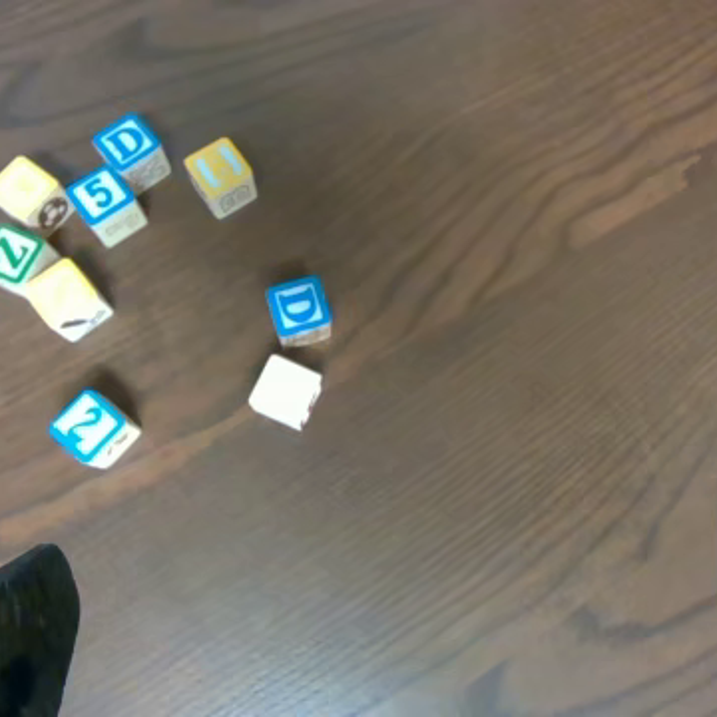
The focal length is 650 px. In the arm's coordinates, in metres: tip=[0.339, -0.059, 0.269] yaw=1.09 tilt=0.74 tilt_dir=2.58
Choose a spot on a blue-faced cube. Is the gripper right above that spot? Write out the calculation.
Blue-faced cube: at (94, 431)
Where the gripper would land: (348, 570)
Error right in the picture ≈ -0.138 m
Error up in the picture ≈ 0.069 m
Picture right, in the arm's axes = (cos(yaw), sin(yaw)) = (cos(1.09), sin(1.09)) = (0.462, 0.887)
Picture up, in the arm's axes = (-sin(yaw), cos(yaw)) = (-0.887, 0.462)
Move = error right × picture right + error up × picture up = -0.138 × (0.462, 0.887) + 0.069 × (-0.887, 0.462) = (-0.125, -0.091) m
New position = tip + move = (0.339, -0.059) + (-0.125, -0.091) = (0.214, -0.150) m
Distance to move = √((-0.125)² + (-0.091)²) = 0.155 m
Lined up (within 0.02 m)? 0.155 ≥ 0.02, so no
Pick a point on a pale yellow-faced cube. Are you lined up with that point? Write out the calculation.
Pale yellow-faced cube: at (222, 178)
Where the gripper would land: (348, 570)
Error right in the picture ≈ -0.083 m
Error up in the picture ≈ 0.224 m
Picture right, in the arm's axes = (cos(yaw), sin(yaw)) = (cos(1.09), sin(1.09)) = (0.462, 0.887)
Picture up, in the arm's axes = (-sin(yaw), cos(yaw)) = (-0.887, 0.462)
Move = error right × picture right + error up × picture up = -0.083 × (0.462, 0.887) + 0.224 × (-0.887, 0.462) = (-0.237, 0.030) m
New position = tip + move = (0.339, -0.059) + (-0.237, 0.030) = (0.102, -0.029) m
Distance to move = √((-0.237)² + 0.030²) = 0.239 m
Lined up (within 0.02 m)? 0.239 ≥ 0.02, so no
